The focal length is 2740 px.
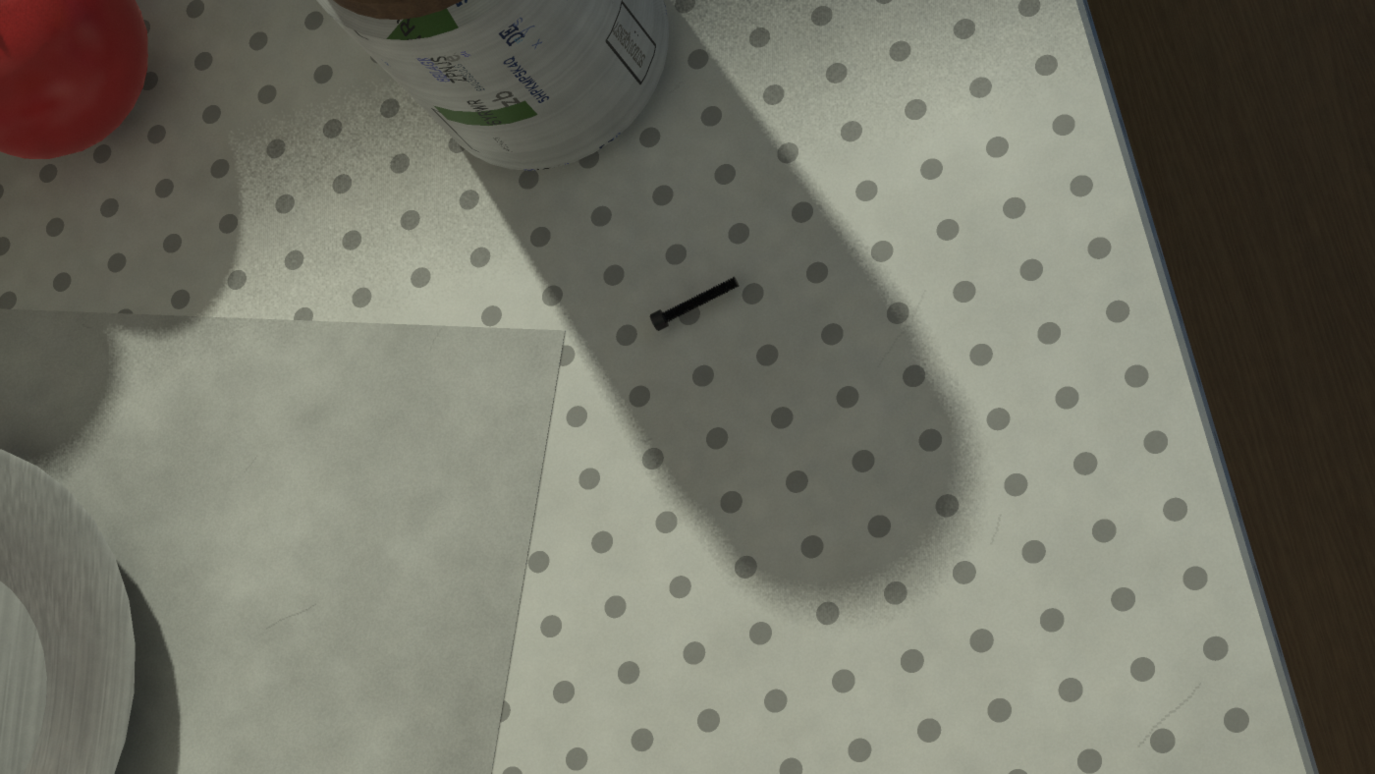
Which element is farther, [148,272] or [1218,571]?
[148,272]

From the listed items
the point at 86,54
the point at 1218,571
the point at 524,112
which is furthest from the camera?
the point at 86,54

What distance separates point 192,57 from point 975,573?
355mm

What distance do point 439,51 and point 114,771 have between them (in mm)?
258

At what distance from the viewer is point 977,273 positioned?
0.867 meters

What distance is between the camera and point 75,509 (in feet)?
3.042

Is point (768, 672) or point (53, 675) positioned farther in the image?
point (53, 675)

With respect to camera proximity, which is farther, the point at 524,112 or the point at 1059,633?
the point at 524,112

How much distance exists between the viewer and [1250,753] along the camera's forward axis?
793 millimetres

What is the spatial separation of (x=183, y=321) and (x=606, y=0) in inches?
7.86

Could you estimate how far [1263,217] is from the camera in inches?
65.69

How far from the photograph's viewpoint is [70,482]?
950 millimetres

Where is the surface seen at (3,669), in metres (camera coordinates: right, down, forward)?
(-0.232, 0.096, 0.930)

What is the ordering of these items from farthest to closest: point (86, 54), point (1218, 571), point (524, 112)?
point (86, 54)
point (524, 112)
point (1218, 571)

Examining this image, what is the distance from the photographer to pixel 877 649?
83.9 centimetres

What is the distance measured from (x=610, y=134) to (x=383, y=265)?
9.2cm

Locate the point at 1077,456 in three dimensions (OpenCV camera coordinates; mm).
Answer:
(119, 21, 838)

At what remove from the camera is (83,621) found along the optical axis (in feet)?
3.009

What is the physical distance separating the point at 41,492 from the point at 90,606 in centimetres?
4.6

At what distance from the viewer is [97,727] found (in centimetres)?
90.1

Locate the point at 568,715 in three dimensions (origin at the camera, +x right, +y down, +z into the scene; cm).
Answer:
(-3.8, 10.3, 86.4)

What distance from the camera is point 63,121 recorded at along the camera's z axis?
0.946 m

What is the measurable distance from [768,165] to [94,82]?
0.237 metres
